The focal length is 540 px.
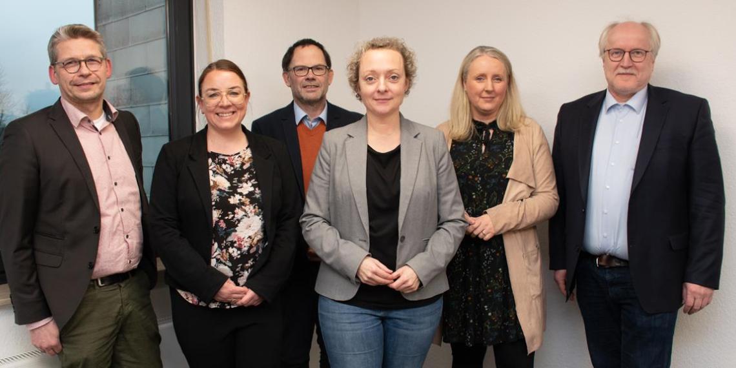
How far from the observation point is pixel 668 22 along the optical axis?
2365 mm

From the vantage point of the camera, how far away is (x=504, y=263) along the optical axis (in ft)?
7.16

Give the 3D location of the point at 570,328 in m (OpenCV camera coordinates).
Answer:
(1.03, 0.74, 2.77)

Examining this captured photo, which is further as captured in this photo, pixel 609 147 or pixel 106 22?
pixel 106 22

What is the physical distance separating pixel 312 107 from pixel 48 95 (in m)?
1.18

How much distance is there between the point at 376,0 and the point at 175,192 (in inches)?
87.8

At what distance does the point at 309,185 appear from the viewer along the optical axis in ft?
6.39

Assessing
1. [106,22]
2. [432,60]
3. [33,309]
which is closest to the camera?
[33,309]

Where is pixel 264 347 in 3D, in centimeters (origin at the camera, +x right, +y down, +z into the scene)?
(-37, 59, 196)

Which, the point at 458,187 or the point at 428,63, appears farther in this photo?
the point at 428,63

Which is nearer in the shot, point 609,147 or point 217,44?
point 609,147

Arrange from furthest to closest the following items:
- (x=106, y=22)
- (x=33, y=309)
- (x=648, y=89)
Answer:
(x=106, y=22) > (x=648, y=89) > (x=33, y=309)

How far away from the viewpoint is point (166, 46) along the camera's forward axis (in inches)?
113

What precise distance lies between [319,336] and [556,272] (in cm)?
110

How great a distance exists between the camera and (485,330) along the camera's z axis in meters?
2.16

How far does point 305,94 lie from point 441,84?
3.67 feet

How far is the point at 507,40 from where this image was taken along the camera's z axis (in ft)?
9.61

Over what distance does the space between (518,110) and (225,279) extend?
1336 mm

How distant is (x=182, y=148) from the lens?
6.47ft

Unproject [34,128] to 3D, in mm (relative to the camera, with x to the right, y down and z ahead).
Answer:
(-1139, -188, 1856)

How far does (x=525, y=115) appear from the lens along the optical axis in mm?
2312

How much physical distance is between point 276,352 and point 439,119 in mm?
1847

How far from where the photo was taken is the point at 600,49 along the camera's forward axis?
221 centimetres
